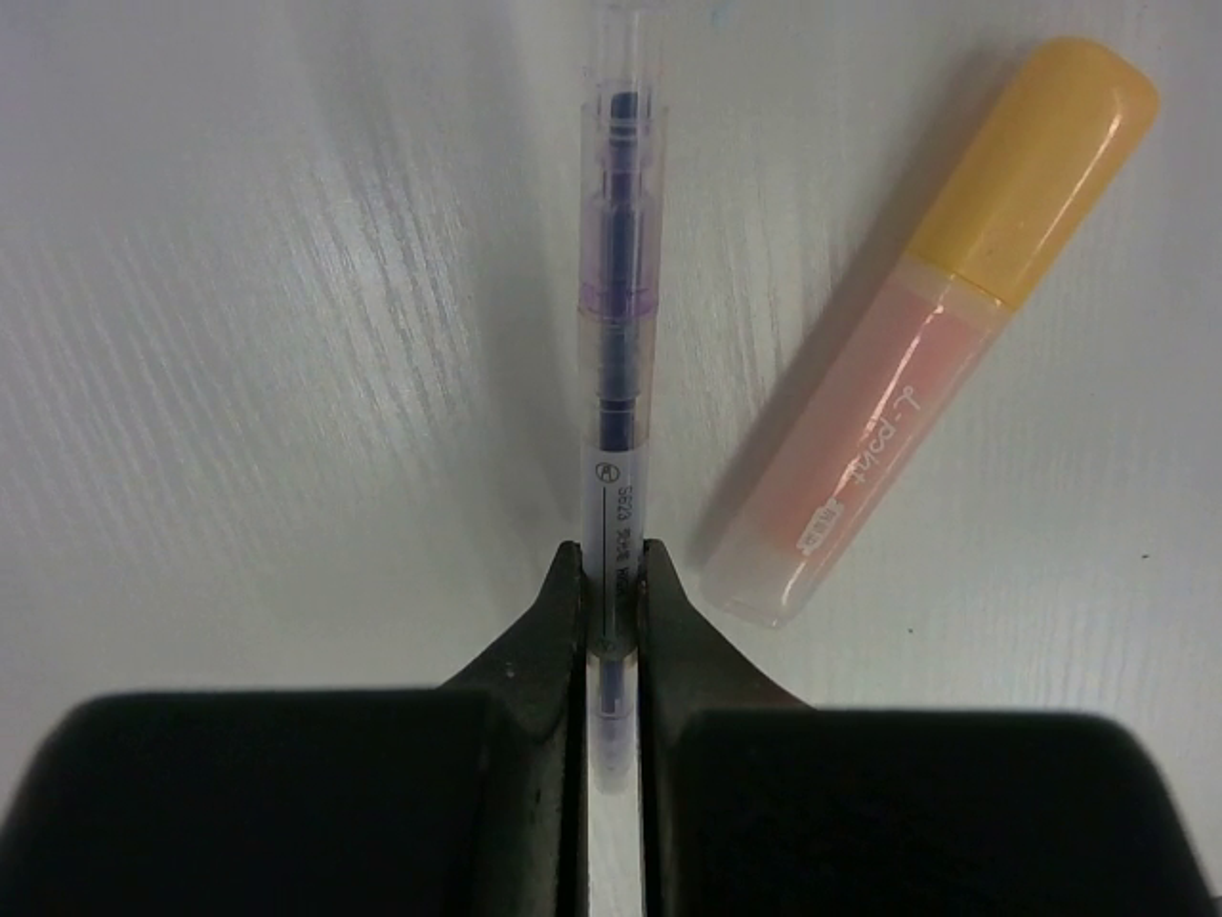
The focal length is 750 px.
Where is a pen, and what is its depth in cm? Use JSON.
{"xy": [621, 113], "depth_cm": 12.3}
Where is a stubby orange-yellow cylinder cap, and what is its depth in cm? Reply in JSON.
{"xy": [1062, 128], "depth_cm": 11.9}
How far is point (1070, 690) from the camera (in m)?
0.19
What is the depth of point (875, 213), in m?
0.14
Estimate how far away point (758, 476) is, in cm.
15.5
